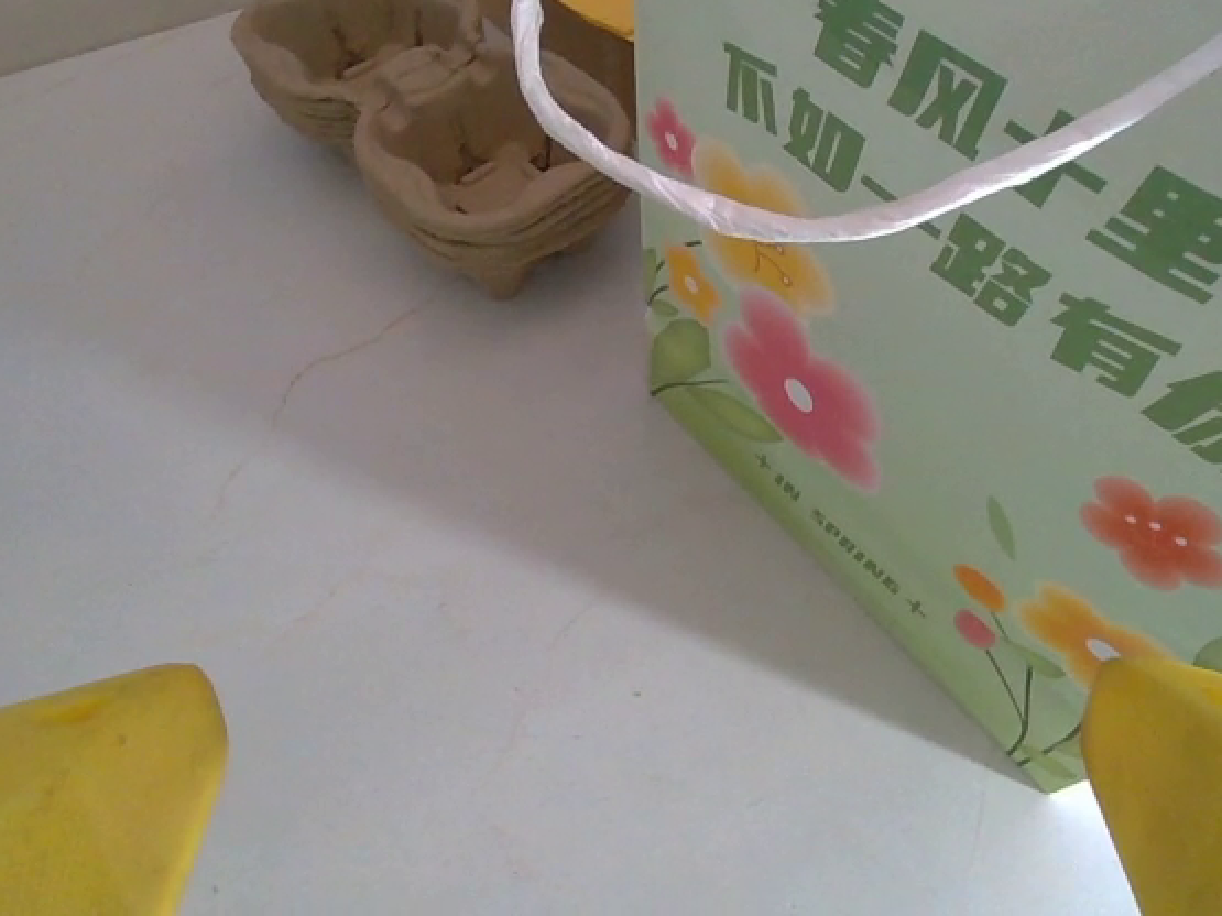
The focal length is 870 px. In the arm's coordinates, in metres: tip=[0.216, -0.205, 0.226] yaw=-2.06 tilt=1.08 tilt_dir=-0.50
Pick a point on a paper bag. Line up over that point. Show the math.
Paper bag: pixel (987, 190)
Going straight down, the gripper lands at: (637, 906)
Offset right in the picture ≈ 0.040 m
Offset up in the picture ≈ 0.053 m
Picture right, in the arm's axes = (cos(yaw), sin(yaw)) = (cos(-2.06), sin(-2.06)) = (-0.470, -0.883)
Picture up, in the arm's axes = (-sin(yaw), cos(yaw)) = (0.883, -0.470)
Move = offset right × picture right + offset up × picture up = 0.040 × (-0.470, -0.883) + 0.053 × (0.883, -0.470) = (0.028, -0.060) m
New position = tip + move = (0.216, -0.205) + (0.028, -0.060) = (0.244, -0.265) m
Length of the move = √(0.028² + (-0.060)²) = 0.066 m
Lined up before the move (within 0.02 m)? 0.066 ≥ 0.02, so no
